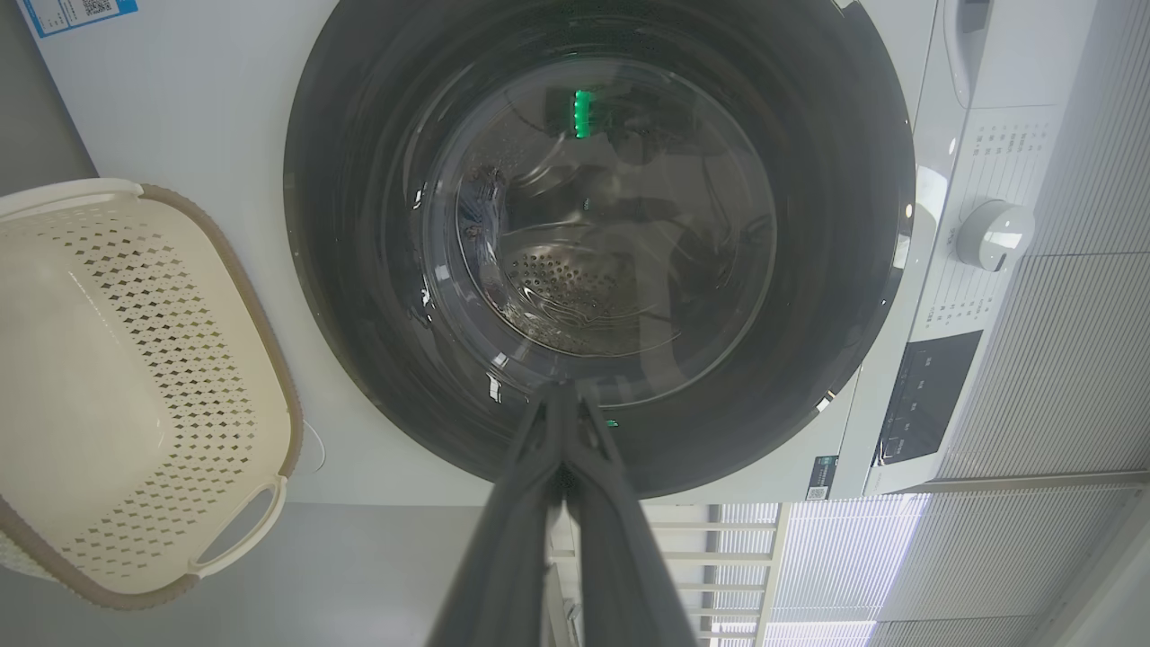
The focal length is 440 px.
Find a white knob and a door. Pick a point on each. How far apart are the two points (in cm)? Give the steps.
White knob: at (992, 234), depth ≈ 33.8 cm
Door: at (359, 296), depth ≈ 37.4 cm
Offset across the image ≈ 52.1 cm
Depth offset = 37.4 - 33.8 = 3.6 cm
Distance = √(offset across the image² + depth offset²) = √(52.1² + 3.6²) = 52.2 cm
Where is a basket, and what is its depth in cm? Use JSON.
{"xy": [260, 333], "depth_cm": 42.8}
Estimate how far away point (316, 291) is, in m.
0.37
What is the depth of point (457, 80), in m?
0.31
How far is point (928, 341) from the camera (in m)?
0.40
